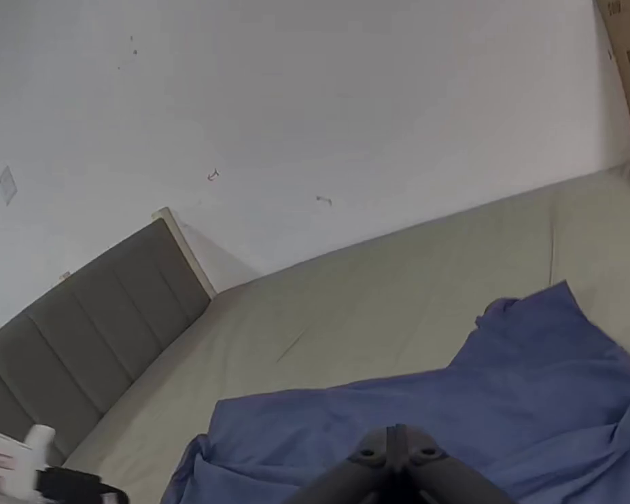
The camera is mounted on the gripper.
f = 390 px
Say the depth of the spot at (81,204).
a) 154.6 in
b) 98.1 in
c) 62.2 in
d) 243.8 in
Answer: c)
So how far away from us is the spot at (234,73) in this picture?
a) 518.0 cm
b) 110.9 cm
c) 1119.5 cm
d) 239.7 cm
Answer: b)
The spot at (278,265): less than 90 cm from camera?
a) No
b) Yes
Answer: a)
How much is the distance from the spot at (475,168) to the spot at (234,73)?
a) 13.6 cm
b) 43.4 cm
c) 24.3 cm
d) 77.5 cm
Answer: d)
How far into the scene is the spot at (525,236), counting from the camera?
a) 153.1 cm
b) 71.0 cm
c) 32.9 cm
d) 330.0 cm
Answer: b)
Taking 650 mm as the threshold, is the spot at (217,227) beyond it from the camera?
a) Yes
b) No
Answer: a)
